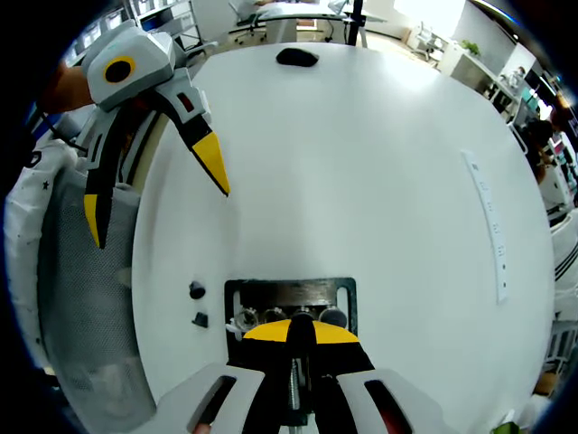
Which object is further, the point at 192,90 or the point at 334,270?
the point at 334,270

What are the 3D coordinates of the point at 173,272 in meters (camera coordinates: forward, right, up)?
(0.197, -0.153, -0.050)

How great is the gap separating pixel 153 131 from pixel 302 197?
182.4cm

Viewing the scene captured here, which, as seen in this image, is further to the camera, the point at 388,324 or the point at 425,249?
the point at 425,249

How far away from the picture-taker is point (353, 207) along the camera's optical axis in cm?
21.8

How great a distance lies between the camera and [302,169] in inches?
9.12

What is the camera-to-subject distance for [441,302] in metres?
0.186

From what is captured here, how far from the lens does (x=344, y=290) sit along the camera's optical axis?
0.627ft

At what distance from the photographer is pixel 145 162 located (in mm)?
1094

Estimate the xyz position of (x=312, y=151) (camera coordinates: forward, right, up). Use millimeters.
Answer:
(240, 20, 107)

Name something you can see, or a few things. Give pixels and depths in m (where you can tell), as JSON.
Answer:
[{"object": "vials", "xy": [272, 316], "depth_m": 0.141}, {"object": "long white strip", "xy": [492, 227]}]

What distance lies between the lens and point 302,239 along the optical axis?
0.208 meters

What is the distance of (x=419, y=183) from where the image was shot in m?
0.230

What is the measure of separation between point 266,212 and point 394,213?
154 millimetres

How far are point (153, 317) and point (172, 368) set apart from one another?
0.073 m

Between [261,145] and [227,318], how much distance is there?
223 mm

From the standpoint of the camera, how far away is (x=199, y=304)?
0.188 meters

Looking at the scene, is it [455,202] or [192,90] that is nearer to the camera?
[192,90]
